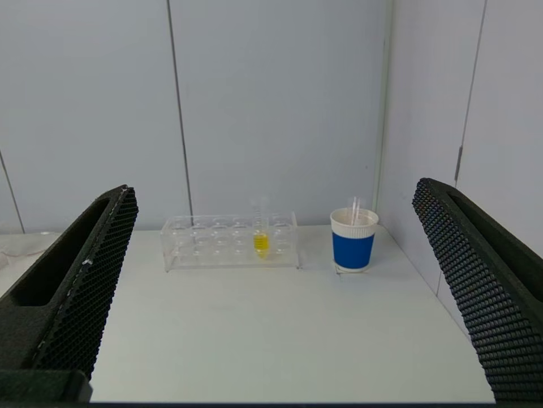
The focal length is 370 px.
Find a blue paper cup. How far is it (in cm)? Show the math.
Location: (353, 237)
Endpoints: (332, 240), (373, 240)
Size in pixels = 373 - 332 = 41 px
Physical size: about 6.4 cm
Distance = focal length * physical size / size in pixels = 370 * 6.4 / 41 = 57.8 cm
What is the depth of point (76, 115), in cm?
74.2
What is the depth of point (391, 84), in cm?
68.4
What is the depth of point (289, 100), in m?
0.720
